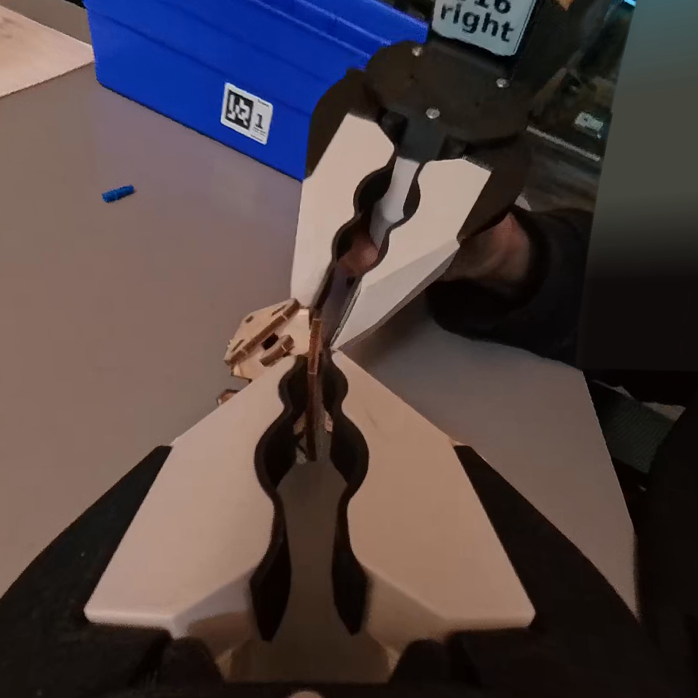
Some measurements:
| the surface at x=416, y=548 → the surface at x=47, y=432 length | 6.7 inches |
| the surface at x=180, y=234 → the surface at x=494, y=380 length | 8.8 inches |
| the surface at x=580, y=411 → the surface at x=484, y=655 length | 11.6 inches |
